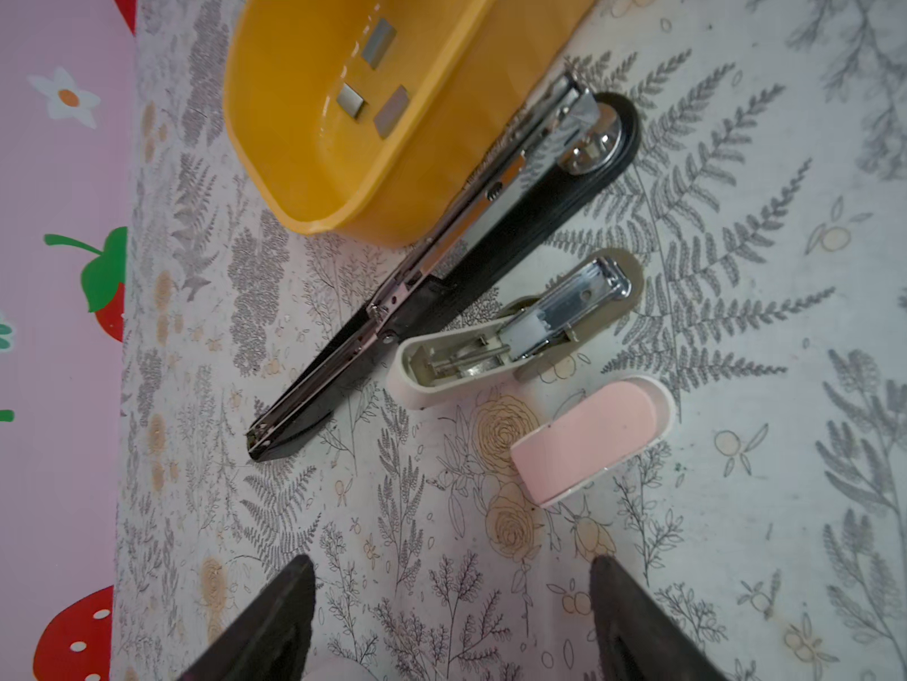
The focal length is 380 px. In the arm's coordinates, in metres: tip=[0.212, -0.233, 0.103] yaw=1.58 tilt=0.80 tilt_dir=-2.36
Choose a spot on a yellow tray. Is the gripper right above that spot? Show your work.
Yellow tray: at (469, 55)
Where the gripper would land: (551, 506)
Error right in the picture ≈ -0.018 m
Error up in the picture ≈ 0.161 m
Picture right, in the arm's axes = (cos(yaw), sin(yaw)) = (cos(1.58), sin(1.58)) = (-0.009, 1.000)
Picture up, in the arm's axes = (-sin(yaw), cos(yaw)) = (-1.000, -0.009)
Move = error right × picture right + error up × picture up = -0.018 × (-0.009, 1.000) + 0.161 × (-1.000, -0.009) = (-0.161, -0.019) m
Goal = tip + move = (0.212, -0.233) + (-0.161, -0.019) = (0.051, -0.252) m
Distance to move = √((-0.161)² + (-0.019)²) = 0.162 m
Lined up (within 0.02 m)? 0.162 ≥ 0.02, so no
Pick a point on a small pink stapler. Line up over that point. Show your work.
Small pink stapler: at (627, 415)
Where the gripper would land: (551, 506)
Error right in the picture ≈ 0.030 m
Error up in the picture ≈ 0.035 m
Picture right, in the arm's axes = (cos(yaw), sin(yaw)) = (cos(1.58), sin(1.58)) = (-0.009, 1.000)
Picture up, in the arm's axes = (-sin(yaw), cos(yaw)) = (-1.000, -0.009)
Move = error right × picture right + error up × picture up = 0.030 × (-0.009, 1.000) + 0.035 × (-1.000, -0.009) = (-0.035, 0.030) m
Goal = tip + move = (0.212, -0.233) + (-0.035, 0.030) = (0.177, -0.203) m
Distance to move = √((-0.035)² + 0.030²) = 0.046 m
Lined up to begin with (within 0.02 m)? 0.046 ≥ 0.02, so no
